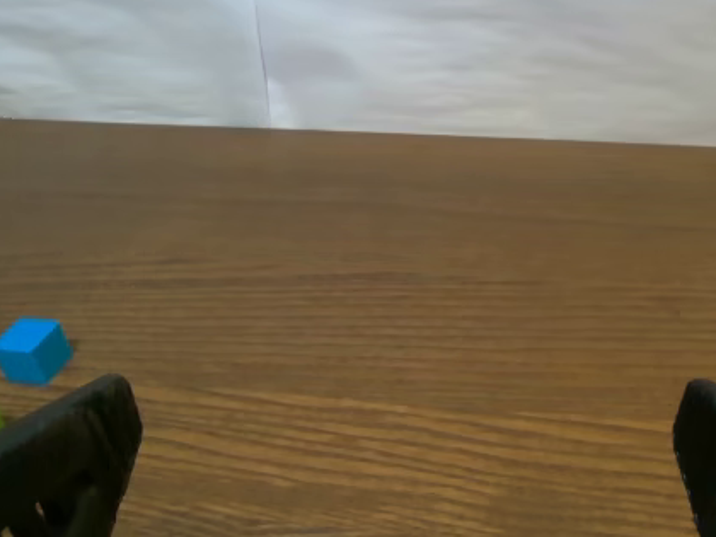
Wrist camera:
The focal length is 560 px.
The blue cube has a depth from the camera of 31.6 cm.
